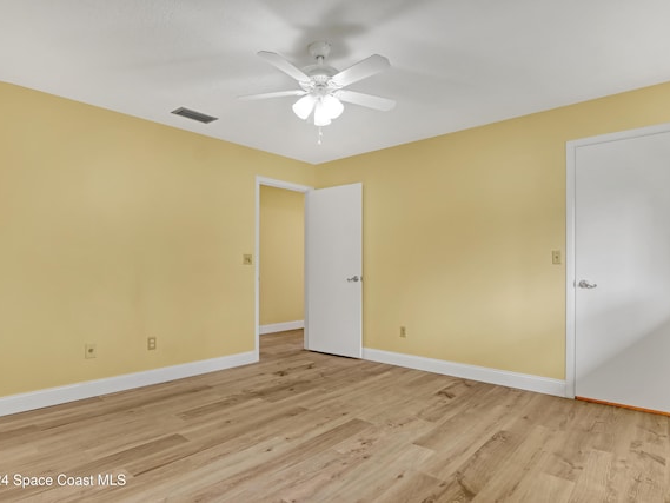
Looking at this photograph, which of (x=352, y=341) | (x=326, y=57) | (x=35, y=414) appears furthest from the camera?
(x=352, y=341)

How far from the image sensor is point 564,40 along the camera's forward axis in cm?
233

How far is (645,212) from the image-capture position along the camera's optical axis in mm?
2913

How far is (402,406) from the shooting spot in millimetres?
3068

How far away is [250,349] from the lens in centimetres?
445

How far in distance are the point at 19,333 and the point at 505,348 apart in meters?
4.04

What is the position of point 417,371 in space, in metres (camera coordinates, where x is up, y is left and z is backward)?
(-1.27, -0.88, -4.09)

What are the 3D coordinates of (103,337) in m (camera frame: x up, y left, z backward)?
(-0.74, 2.01, -3.40)

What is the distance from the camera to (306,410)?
300 centimetres

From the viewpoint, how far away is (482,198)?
3780 millimetres

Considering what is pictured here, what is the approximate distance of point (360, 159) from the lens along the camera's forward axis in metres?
4.81

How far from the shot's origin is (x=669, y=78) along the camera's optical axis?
280 centimetres

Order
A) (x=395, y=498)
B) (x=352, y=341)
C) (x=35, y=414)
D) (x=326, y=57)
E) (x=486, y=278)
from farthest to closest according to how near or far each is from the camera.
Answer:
(x=352, y=341), (x=486, y=278), (x=35, y=414), (x=326, y=57), (x=395, y=498)

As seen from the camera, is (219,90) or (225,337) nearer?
(219,90)

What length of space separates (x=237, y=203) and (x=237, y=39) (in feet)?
7.32

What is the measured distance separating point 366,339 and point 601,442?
8.53 feet

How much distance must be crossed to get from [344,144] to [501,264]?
213 cm

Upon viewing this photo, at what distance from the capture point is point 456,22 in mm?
2172

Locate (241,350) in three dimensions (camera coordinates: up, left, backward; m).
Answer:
(-1.11, 1.04, -4.38)

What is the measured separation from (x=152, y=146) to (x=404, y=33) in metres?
2.63

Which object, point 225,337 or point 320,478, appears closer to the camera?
point 320,478

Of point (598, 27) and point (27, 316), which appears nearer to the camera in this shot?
point (598, 27)

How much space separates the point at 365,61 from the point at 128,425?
282cm
